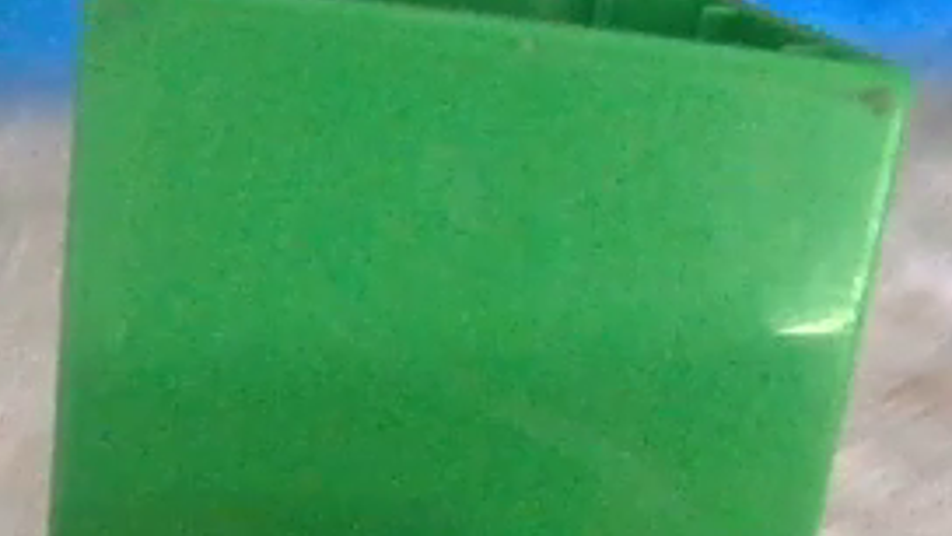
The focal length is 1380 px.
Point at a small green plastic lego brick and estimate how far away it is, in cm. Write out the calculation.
Pixel: (467, 264)
Edges: (61, 387), (825, 482)
Apparent size = √((825 − 61)² + (482 − 387)²) = 770 px
Real size ≈ 3.4 cm
Distance = focal length × real size / apparent size = 1380 × 3.4 / 770 = 6.1 cm
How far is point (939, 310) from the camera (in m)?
0.24
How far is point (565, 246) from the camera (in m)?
0.06
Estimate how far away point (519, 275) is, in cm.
5.7
